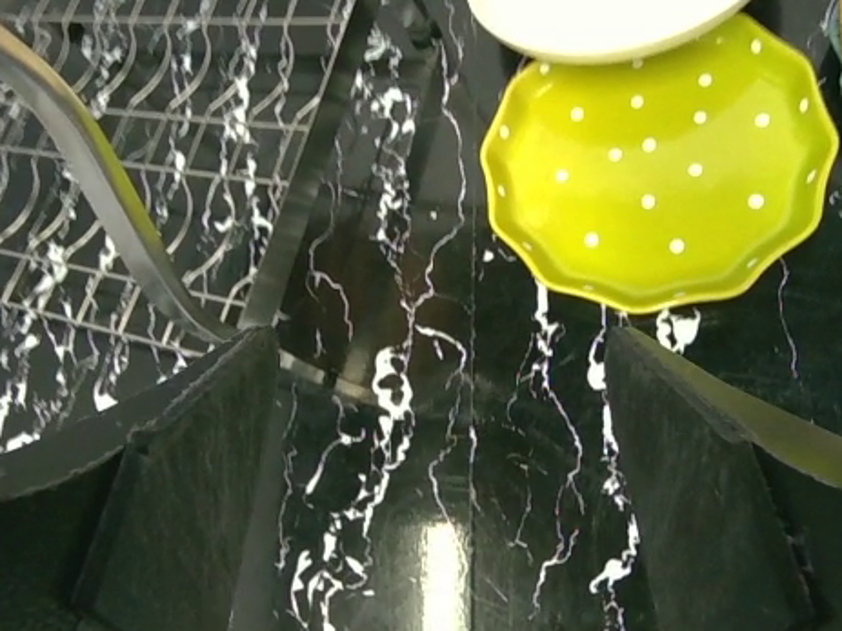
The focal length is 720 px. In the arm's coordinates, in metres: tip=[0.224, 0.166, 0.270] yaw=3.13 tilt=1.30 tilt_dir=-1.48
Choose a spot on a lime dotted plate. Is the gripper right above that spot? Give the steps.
Lime dotted plate: at (651, 182)
Spot straight below the gripper: (625, 473)
Gap right in the picture ≈ 0.034 m
Gap up in the picture ≈ 0.159 m
Picture right, in the arm's axes = (cos(yaw), sin(yaw)) = (cos(3.13), sin(3.13)) = (-1.000, 0.012)
Picture up, in the arm's axes = (-sin(yaw), cos(yaw)) = (-0.012, -1.000)
Move = gap right * picture right + gap up * picture up = 0.034 * (-1.000, 0.012) + 0.159 * (-0.012, -1.000) = (-0.036, -0.159) m
Target = tip + move = (0.224, 0.166) + (-0.036, -0.159) = (0.188, 0.007) m
Distance to move = sqrt((-0.036)^2 + (-0.159)^2) = 0.163 m
Lined up (within 0.02 m)? 0.163 >= 0.02, so no
